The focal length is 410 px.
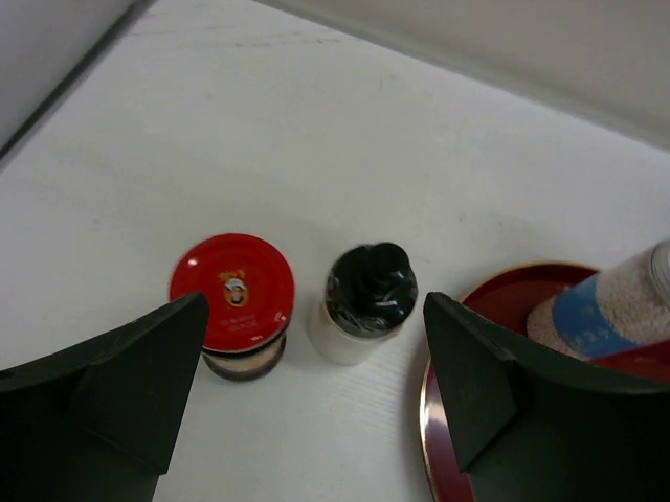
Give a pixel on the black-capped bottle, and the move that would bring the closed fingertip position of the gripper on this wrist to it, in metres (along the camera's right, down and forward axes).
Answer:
(366, 297), offset (0.028, 0.008, 0.093)

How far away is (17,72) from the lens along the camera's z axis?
16.95 inches

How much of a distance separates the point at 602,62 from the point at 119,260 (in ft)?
1.873

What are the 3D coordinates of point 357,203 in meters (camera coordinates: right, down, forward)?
(0.030, -0.053, 0.408)

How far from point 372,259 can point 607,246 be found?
0.344 m

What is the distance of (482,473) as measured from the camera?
0.310 feet

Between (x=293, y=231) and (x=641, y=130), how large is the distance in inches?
18.98

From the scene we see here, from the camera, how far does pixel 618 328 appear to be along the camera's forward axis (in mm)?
281

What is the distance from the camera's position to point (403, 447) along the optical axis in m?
0.320

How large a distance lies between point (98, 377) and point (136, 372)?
0.016m

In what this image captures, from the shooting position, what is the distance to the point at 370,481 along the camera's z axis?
1.006 feet

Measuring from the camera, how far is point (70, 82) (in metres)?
0.446

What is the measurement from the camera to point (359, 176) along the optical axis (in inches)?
16.64

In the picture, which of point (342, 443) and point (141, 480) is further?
point (342, 443)

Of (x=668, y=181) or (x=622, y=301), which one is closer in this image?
(x=622, y=301)

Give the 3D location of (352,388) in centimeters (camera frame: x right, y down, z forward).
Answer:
(2.0, 10.8, 33.3)

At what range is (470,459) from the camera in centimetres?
10.3

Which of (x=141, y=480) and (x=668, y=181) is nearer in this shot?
(x=141, y=480)
